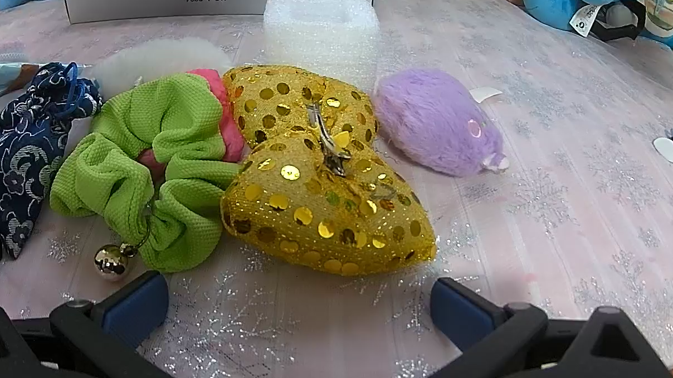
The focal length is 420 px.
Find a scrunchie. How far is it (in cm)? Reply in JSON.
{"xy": [172, 116], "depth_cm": 16.5}
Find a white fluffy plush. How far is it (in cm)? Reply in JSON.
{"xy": [147, 61], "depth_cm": 20.0}
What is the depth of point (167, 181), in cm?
15.5
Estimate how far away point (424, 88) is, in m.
0.19
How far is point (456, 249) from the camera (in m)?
0.17
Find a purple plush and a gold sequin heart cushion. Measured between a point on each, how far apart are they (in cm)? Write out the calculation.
Purple plush: pixel (426, 111), depth ≈ 18.0 cm
Gold sequin heart cushion: pixel (272, 98), depth ≈ 17.4 cm
Gap in the image plane ≈ 6.9 cm
Depth gap = 18.0 − 17.4 = 0.6 cm
Distance = √(gap in the image plane² + depth gap²) = √(6.9² + 0.6²) = 6.9 cm
